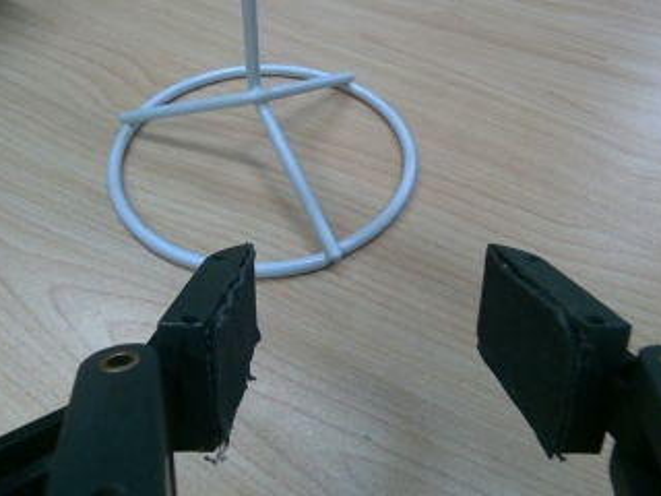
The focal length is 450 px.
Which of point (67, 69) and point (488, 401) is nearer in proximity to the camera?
point (488, 401)

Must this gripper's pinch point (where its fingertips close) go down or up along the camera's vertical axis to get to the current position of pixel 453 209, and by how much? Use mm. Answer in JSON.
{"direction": "up", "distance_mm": 23}

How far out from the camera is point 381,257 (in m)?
0.175

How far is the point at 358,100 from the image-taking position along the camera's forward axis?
23.5cm

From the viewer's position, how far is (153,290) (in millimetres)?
161

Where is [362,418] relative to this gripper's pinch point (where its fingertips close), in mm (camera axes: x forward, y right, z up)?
(26, 1, -46)

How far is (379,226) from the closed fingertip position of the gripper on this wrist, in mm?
69

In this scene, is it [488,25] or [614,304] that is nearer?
[614,304]

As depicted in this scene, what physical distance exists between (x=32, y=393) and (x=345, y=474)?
0.325 ft

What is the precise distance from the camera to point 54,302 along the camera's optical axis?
15.6 centimetres

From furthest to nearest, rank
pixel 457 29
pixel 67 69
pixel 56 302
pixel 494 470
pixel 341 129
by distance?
pixel 457 29 → pixel 67 69 → pixel 341 129 → pixel 56 302 → pixel 494 470

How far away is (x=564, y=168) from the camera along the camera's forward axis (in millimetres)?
211

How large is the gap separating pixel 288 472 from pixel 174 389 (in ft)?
0.235

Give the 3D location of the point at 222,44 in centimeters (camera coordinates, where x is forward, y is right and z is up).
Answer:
(26.3, -6.4, 12.0)

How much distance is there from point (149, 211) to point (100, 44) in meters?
0.141

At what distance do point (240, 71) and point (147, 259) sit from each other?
0.408 ft

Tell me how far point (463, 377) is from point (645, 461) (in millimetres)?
86

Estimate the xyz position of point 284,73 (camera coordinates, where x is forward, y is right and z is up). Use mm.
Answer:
(244, -25, 95)

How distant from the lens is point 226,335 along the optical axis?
7.8 centimetres

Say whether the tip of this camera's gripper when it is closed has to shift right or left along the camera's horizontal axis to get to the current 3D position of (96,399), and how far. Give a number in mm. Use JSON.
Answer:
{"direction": "left", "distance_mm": 39}

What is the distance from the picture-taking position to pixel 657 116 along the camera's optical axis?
0.239 m

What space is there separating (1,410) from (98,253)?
6.0 centimetres

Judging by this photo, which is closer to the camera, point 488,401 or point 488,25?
point 488,401

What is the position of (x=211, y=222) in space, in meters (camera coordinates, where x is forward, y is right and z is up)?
(0.182, -0.048, 0.010)

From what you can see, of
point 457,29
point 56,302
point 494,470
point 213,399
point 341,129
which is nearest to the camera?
point 213,399

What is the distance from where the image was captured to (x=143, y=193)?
189mm

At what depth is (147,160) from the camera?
201mm
